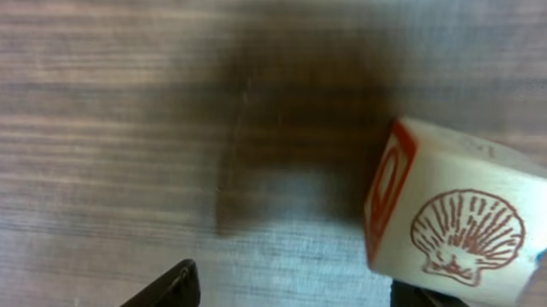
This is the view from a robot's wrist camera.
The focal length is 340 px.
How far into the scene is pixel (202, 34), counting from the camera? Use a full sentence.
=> The range from the camera to pixel (202, 34) is 9 cm.
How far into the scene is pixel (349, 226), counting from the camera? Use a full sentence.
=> The range from the camera to pixel (349, 226) is 10 cm.
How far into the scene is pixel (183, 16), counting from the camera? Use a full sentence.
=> The range from the camera to pixel (183, 16) is 9 cm.
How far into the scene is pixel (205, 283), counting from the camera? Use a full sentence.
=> The range from the camera to pixel (205, 283) is 12 cm.
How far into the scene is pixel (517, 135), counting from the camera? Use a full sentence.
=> The range from the camera to pixel (517, 135) is 8 cm.
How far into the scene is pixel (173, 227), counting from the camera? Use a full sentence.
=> The range from the camera to pixel (173, 227) is 11 cm.
